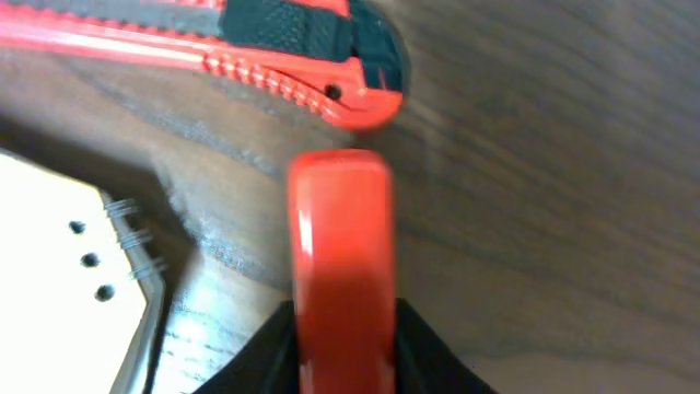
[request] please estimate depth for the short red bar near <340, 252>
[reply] about 7.6 centimetres
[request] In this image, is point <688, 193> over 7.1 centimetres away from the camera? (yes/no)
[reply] yes
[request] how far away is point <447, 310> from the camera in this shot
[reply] about 11.6 centimetres
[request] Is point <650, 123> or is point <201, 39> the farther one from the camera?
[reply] point <650, 123>
